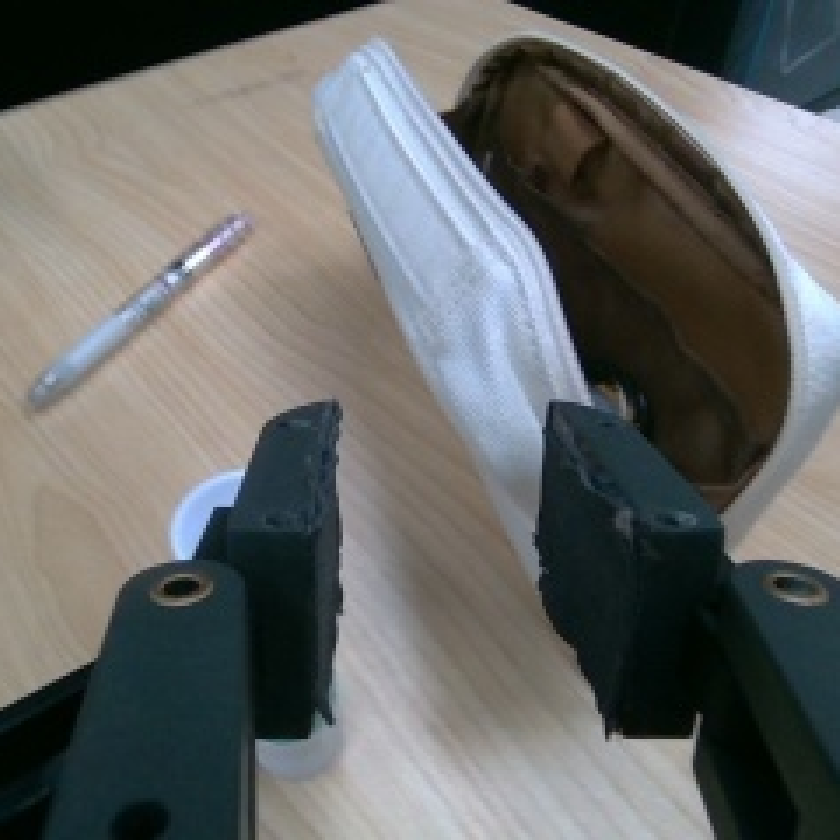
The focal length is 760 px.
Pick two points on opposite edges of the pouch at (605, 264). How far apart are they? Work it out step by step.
Physical span ~ 9.4 cm
Endpoints: (418, 363), (743, 193)
Apparent span = sqrt((743 - 418)**2 + (363 - 193)**2) = 367 px
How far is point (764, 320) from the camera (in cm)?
18.7
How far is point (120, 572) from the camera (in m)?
0.24
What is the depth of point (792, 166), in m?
0.41
